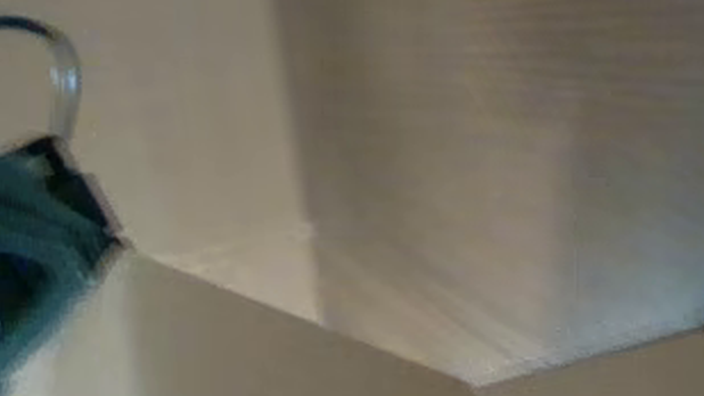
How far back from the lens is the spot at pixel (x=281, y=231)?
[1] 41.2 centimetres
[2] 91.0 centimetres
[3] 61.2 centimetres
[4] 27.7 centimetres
[2]
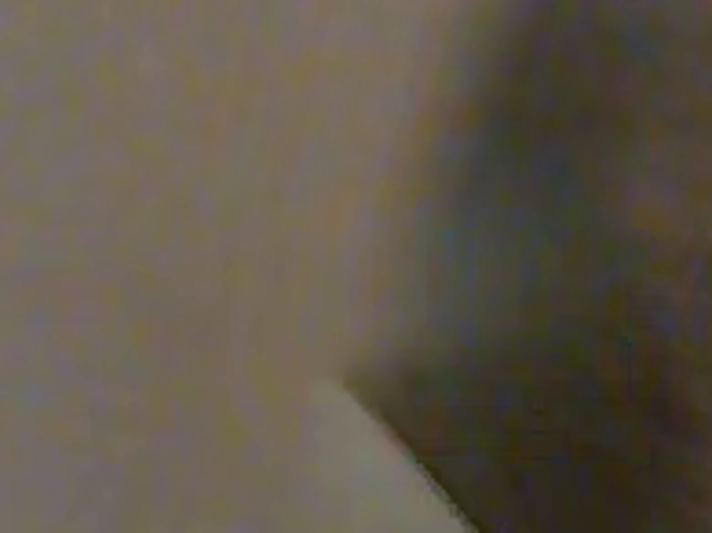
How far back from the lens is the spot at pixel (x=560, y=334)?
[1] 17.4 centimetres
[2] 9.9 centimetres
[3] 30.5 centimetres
[1]
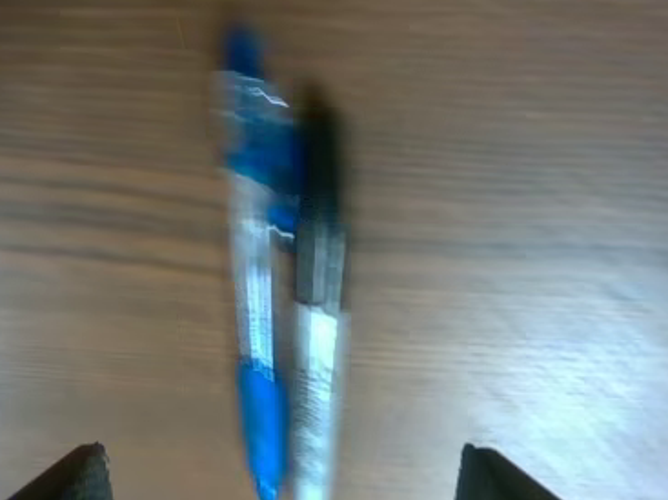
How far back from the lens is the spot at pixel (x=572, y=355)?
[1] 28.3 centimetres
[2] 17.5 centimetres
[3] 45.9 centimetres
[2]
